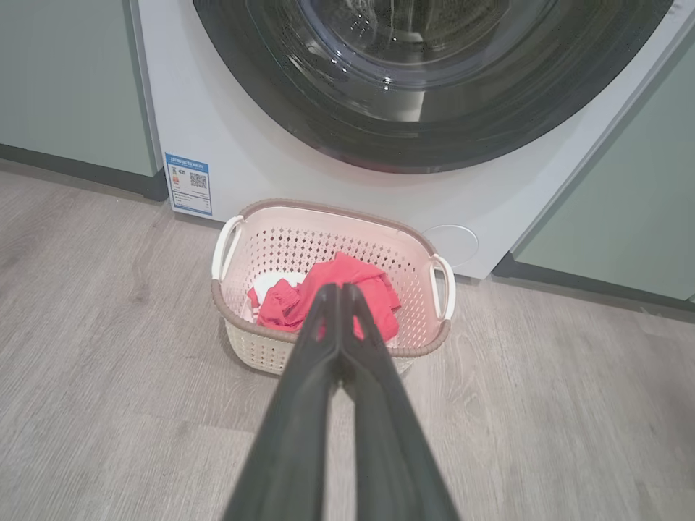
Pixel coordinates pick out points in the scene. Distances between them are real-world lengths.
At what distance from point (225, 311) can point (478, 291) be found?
53.6 cm

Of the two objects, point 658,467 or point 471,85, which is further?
point 658,467

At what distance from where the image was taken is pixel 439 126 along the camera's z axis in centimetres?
45.2

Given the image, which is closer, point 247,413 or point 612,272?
point 247,413

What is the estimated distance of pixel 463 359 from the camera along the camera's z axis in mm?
609

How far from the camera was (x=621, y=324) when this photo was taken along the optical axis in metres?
0.763

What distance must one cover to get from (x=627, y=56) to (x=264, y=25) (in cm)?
39.2

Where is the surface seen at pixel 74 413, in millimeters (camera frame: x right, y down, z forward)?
(-344, 193, 430)

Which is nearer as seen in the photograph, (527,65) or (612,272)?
(527,65)

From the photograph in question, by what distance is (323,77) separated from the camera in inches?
17.21

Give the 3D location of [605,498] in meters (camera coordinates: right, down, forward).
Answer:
(0.384, 0.354, 0.489)

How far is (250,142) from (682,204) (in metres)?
0.694

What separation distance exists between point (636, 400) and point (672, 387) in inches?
4.76

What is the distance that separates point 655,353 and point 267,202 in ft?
2.800

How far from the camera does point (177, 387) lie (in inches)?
18.82

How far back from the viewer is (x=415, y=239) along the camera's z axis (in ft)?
1.841

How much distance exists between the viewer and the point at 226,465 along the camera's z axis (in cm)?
42.4

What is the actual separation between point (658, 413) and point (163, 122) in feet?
3.218

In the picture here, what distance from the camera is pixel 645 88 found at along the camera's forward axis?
1.464 feet

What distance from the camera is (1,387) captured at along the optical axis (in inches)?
17.00

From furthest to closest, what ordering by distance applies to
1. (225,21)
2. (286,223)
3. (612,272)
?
(612,272) → (286,223) → (225,21)

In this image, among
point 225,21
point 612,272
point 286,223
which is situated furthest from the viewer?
point 612,272

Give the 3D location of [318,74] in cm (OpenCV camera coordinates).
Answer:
(-3.5, -22.5, 43.5)
